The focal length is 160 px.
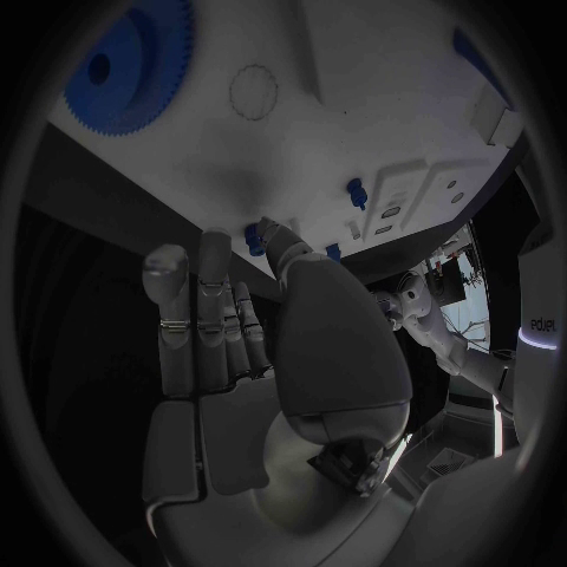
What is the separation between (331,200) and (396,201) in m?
0.08

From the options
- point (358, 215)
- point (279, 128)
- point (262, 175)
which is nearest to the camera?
point (279, 128)

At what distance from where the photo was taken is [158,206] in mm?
97

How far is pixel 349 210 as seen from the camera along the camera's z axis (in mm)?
154

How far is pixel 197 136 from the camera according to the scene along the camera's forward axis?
0.07 meters

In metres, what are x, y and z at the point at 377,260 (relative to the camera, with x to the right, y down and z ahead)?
(0.242, -0.044, 0.348)

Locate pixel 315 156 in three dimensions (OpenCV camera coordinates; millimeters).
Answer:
(25, -69, 93)

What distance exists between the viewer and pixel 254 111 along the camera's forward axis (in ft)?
0.20

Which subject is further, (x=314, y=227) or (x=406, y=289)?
(x=406, y=289)

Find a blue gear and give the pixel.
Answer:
(131, 65)

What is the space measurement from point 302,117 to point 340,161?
44 mm

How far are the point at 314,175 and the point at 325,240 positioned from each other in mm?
105

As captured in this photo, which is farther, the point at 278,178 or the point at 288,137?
the point at 278,178

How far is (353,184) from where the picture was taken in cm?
11.6

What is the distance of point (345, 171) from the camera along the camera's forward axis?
0.11m

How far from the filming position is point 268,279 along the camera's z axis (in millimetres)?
319

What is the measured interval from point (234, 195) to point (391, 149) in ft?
0.41

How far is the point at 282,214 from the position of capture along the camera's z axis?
0.14 m
